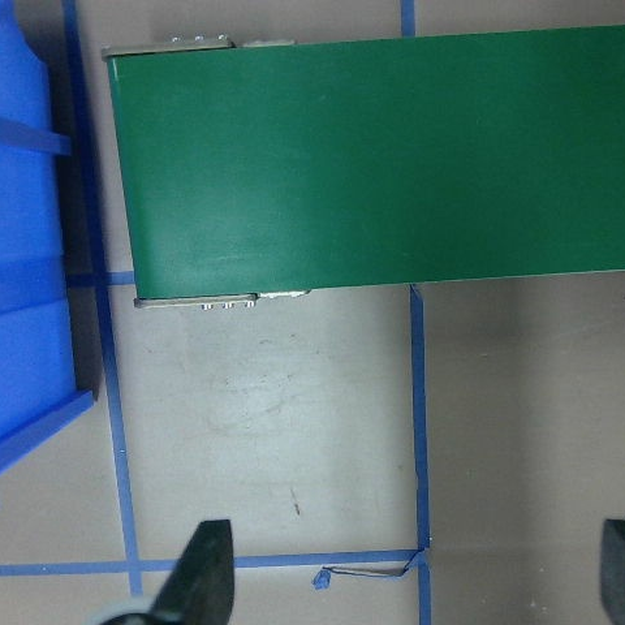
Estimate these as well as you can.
- Along the approach direction, how far must the gripper still advance to reach the blue bin near (17, 393)? Give it in cm. Round it.
- 23 cm
- Whether the blue bin near (17, 393) is to the gripper's right.
- No
